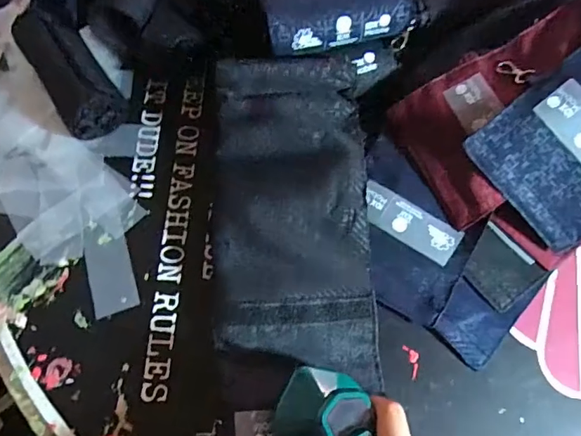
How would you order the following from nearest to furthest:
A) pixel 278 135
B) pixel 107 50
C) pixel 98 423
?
pixel 98 423 → pixel 278 135 → pixel 107 50

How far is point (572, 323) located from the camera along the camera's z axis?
0.448 m

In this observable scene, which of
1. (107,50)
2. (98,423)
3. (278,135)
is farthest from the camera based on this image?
(107,50)

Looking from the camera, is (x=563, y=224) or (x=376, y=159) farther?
(x=376, y=159)

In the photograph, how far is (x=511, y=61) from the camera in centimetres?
45.9

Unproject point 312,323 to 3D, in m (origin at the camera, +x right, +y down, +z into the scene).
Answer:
(0.019, 0.092, 0.425)

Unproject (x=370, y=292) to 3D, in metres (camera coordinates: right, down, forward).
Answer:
(0.071, 0.065, 0.430)

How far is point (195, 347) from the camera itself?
42.8 cm

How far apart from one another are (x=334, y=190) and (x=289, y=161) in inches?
1.98

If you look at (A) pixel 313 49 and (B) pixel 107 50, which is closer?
(A) pixel 313 49

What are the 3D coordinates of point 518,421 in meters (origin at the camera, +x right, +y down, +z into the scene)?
(0.193, 0.172, 0.411)

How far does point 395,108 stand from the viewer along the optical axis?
49.4cm

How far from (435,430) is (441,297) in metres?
0.113

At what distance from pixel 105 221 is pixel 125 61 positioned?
19.3cm

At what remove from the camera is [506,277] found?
0.453 meters

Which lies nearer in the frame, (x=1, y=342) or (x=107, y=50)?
(x=1, y=342)

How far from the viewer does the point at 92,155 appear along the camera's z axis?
49.8 centimetres

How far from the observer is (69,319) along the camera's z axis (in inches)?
17.29

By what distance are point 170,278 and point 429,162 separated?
27.3 centimetres

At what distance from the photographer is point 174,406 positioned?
41.4 centimetres

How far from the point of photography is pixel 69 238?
1.537 ft

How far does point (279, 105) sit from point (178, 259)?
0.574ft

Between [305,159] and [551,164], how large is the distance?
0.726 feet
